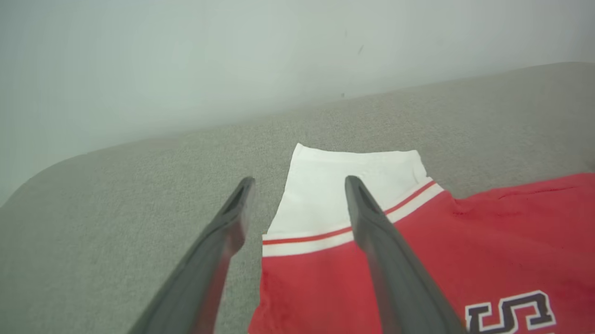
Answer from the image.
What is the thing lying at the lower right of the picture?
It is a piece of red and white fabric, which looks like a garment.
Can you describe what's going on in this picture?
Two dark gripper fingers reach in from the bottom over a red and white piece of fabric with a black and white design on it. The fabric lies on a plain grey surface, with a pale, greenish-white background behind it.
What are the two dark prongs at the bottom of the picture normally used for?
They are normally used for gripping and picking things up.
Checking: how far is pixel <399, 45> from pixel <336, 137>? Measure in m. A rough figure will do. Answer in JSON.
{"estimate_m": 0.33}
